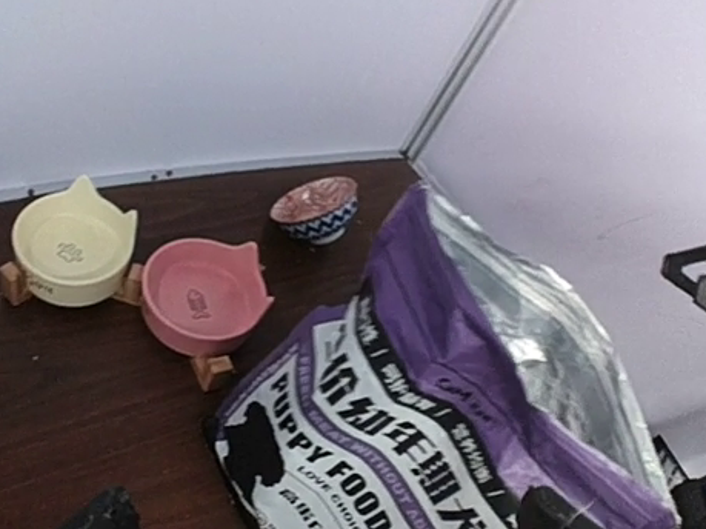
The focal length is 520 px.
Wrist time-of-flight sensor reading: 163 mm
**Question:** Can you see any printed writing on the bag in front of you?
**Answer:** Yes, the bag has printed writing on it.

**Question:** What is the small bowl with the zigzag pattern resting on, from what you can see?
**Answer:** A dark brown, wood-look surface.

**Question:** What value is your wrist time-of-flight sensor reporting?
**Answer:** 163 mm.

**Question:** Determine whether point x=683, y=43 is located at a distance greater than 1 meter from the camera. (Y/N)
**Answer:** N

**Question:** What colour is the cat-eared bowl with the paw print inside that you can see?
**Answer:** Pale yellow.

**Question:** closer one? point x=239, y=334 / point x=646, y=45
**Answer:** point x=239, y=334

